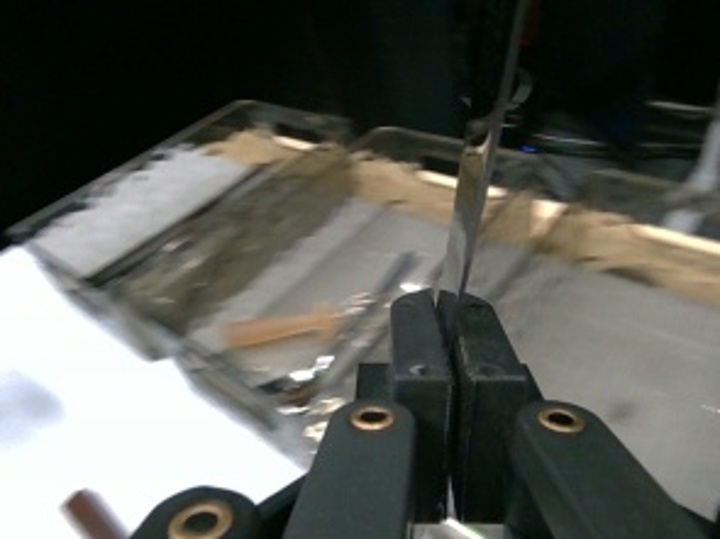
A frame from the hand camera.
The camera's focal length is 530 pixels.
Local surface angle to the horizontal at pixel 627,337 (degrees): 0
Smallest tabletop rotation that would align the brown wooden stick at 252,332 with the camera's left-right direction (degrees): 5
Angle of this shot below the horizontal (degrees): 40
